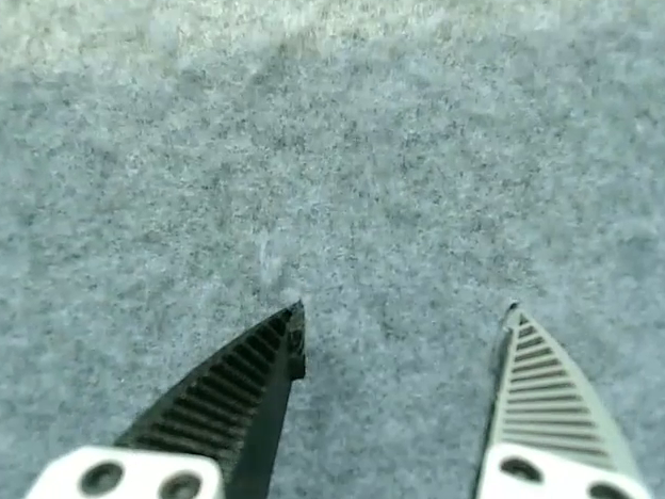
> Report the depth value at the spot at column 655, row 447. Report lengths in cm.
Approx. 12.7 centimeters
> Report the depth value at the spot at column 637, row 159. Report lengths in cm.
Approx. 13.0 centimeters
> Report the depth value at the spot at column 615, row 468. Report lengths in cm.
Approx. 7.6 centimeters
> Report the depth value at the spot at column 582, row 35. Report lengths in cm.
Approx. 13.2 centimeters
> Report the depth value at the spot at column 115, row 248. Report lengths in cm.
Approx. 13.3 centimeters
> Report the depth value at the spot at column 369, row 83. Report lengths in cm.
Approx. 13.3 centimeters
